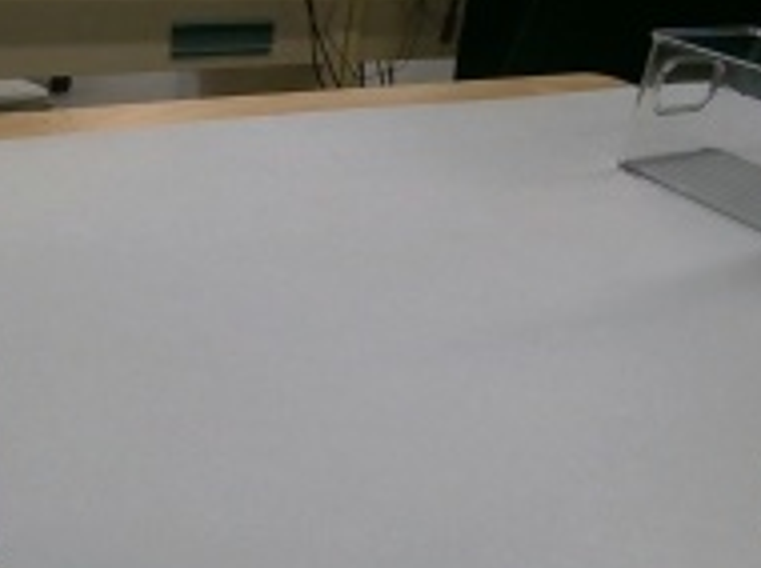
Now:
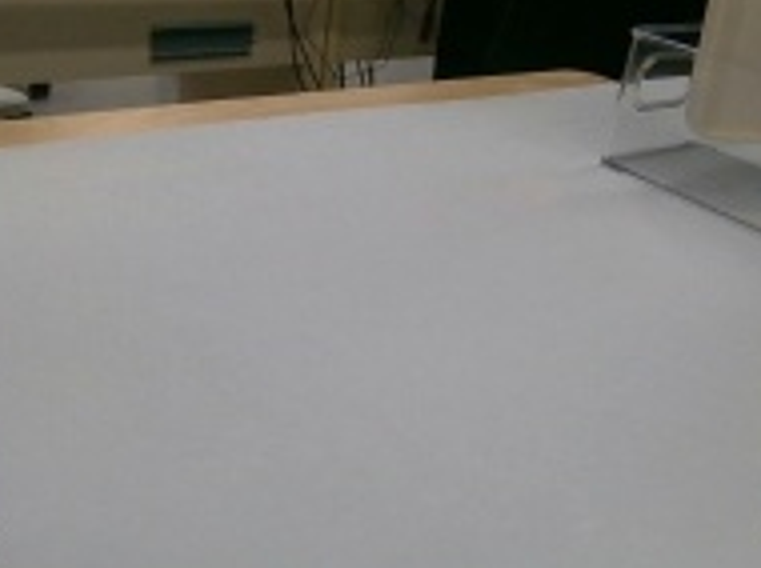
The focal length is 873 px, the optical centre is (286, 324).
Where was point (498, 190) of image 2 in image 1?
[513, 192]
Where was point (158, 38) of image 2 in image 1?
[178, 34]
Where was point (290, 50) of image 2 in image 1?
[310, 48]
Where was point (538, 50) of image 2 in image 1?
[559, 52]
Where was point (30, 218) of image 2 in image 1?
[42, 210]
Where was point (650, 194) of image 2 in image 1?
[668, 199]
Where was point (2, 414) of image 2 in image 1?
[7, 405]
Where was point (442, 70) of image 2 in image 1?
[462, 71]
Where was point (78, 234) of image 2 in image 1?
[89, 227]
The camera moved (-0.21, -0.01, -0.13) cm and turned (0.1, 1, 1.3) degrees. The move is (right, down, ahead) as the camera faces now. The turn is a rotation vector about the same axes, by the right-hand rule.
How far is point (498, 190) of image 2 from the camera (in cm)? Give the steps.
Match in image 1: (513, 192)
Lens distortion: small
With the camera's turn undone = (513, 192) rotated by (-0.1, -1, -1.3) degrees = (494, 189)
Shift in x = 494 - 498 = -4 px, too small to triangulate
Estimated depth ≈ 43.7 cm
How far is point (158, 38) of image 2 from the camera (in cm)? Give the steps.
Match in image 1: (178, 34)
Lens distortion: small
With the camera's turn undone = (178, 34) rotated by (-0.1, -1, -1.3) degrees = (156, 38)
Shift in x = 156 - 158 = -2 px, too small to triangulate
Estimated depth ≈ 155.1 cm
